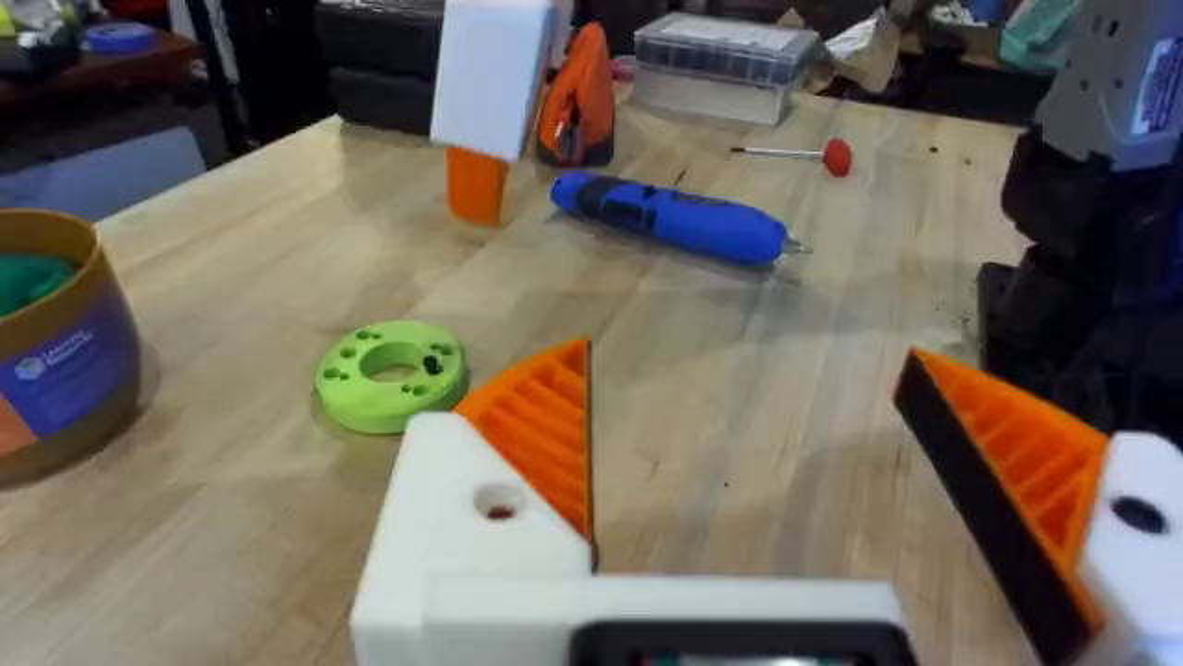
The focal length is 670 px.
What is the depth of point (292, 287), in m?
0.506
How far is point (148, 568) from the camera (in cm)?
31.6
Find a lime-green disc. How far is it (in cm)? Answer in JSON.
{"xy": [392, 372], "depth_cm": 42.8}
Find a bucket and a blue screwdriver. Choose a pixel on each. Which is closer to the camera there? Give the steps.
Bucket: pixel (67, 339), depth ≈ 33.3 cm
Blue screwdriver: pixel (716, 228), depth ≈ 53.0 cm
Comparison: 33.3 < 53.0
Answer: bucket
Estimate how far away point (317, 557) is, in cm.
32.4
